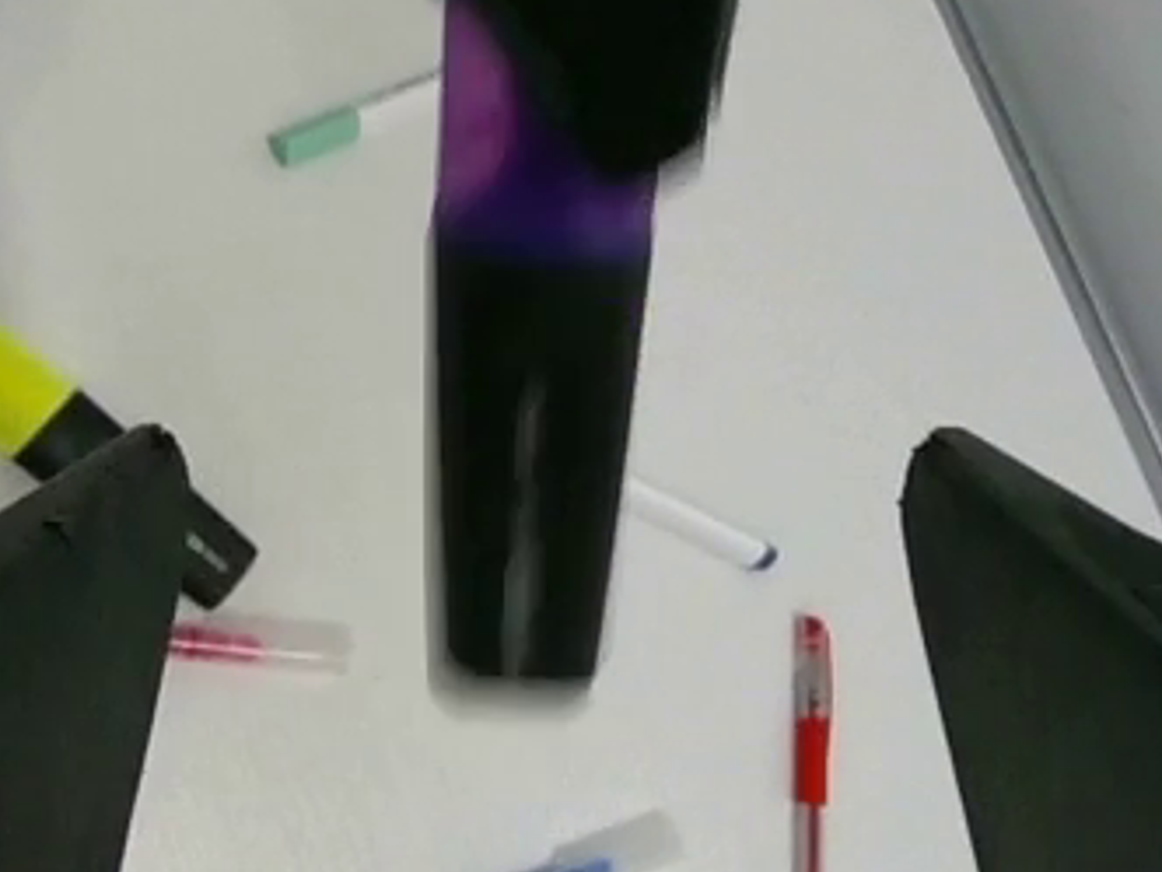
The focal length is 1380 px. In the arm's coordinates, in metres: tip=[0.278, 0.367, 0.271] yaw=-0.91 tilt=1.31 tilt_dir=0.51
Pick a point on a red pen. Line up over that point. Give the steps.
Red pen: at (813, 653)
Spot straight below the gripper: (463, 500)
Offset right in the image ≈ 0.264 m
Offset up in the image ≈ 0.029 m, ignoring height (the point only appears below the landing spot because of the viewpoint)
Image right, in the arm's axes = (cos(yaw), sin(yaw)) = (cos(-0.91), sin(-0.91)) = (0.614, -0.790)
Image up, in the arm's axes = (-sin(yaw), cos(yaw)) = (0.790, 0.614)
Move = offset right × image right + offset up × image up = 0.264 × (0.614, -0.790) + 0.029 × (0.790, 0.614) = (0.185, -0.191) m
Goal = tip + move = (0.278, 0.367) + (0.185, -0.191) = (0.463, 0.176) m
Length of the move = √(0.185² + (-0.191)²) = 0.266 m
Lined up before the move (within 0.02 m)? 0.266 ≥ 0.02, so no
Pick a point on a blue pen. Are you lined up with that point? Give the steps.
Blue pen: at (635, 845)
Spot straight below the gripper: (463, 500)
Offset right in the image ≈ 0.188 m
Offset up in the image ≈ -0.036 m
Image right, in the arm's axes = (cos(yaw), sin(yaw)) = (cos(-0.91), sin(-0.91)) = (0.614, -0.790)
Image up, in the arm's axes = (-sin(yaw), cos(yaw)) = (0.790, 0.614)
Move = offset right × image right + offset up × image up = 0.188 × (0.614, -0.790) + (-0.036) × (0.790, 0.614) = (0.087, -0.171) m
Goal = tip + move = (0.278, 0.367) + (0.087, -0.171) = (0.365, 0.196) m
Length of the move = √(0.087² + (-0.171)²) = 0.192 m
Lined up (within 0.02 m)? 0.192 ≥ 0.02, so no
